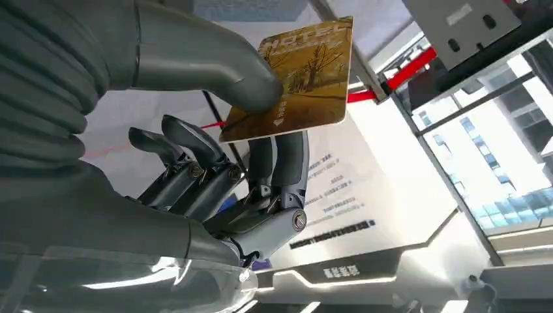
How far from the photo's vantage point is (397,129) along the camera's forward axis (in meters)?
2.788

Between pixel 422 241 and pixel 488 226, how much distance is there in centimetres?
165.8

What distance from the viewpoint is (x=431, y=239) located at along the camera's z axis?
7.697ft

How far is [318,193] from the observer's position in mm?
2944

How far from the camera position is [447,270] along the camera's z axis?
229.5cm

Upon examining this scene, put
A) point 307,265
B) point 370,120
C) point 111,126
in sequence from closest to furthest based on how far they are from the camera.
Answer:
1. point 111,126
2. point 370,120
3. point 307,265

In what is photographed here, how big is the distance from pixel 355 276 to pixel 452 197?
49.27 inches

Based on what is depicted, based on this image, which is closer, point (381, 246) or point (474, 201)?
point (381, 246)

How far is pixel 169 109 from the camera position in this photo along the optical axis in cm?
230.1

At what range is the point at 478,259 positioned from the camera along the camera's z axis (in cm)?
255.3

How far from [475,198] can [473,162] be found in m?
0.458

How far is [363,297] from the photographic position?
284.8 cm

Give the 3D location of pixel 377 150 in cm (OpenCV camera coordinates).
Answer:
(89.3, -6.7, 251.2)

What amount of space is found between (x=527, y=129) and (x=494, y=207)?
943mm

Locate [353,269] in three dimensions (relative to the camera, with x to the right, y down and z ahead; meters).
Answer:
(0.787, 1.140, 2.881)

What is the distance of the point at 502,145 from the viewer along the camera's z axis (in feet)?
9.946
